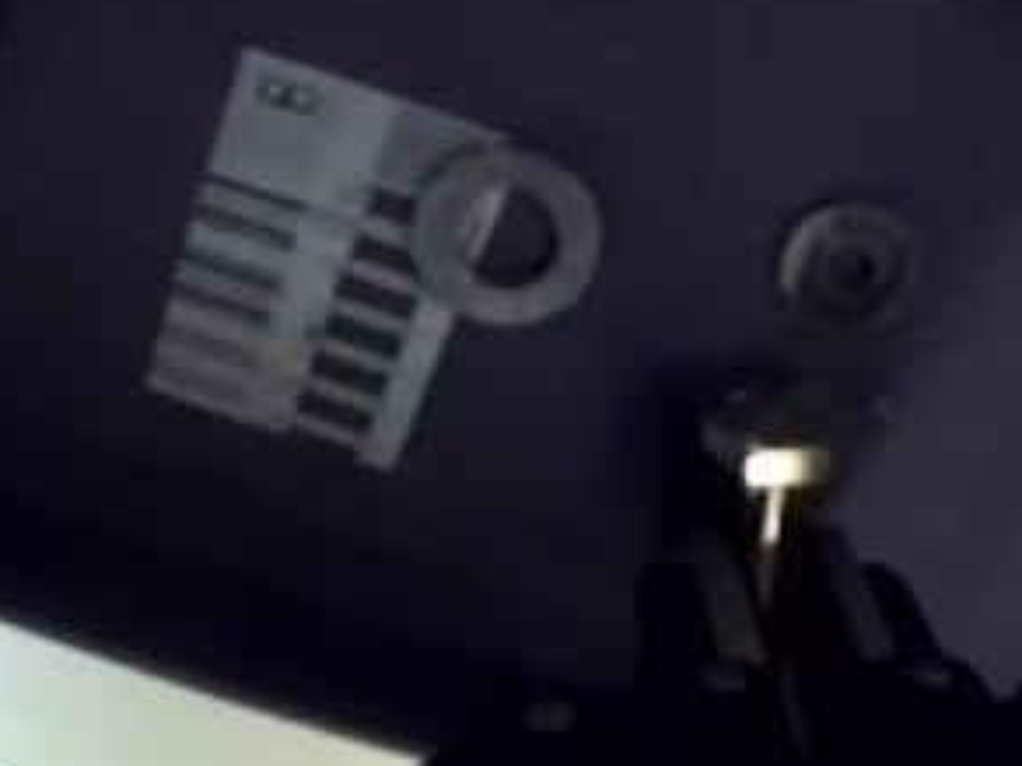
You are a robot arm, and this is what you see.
Q: Any idea how wide the grey washer at <491, 169> is, in metres?
A: Something like 0.023m.
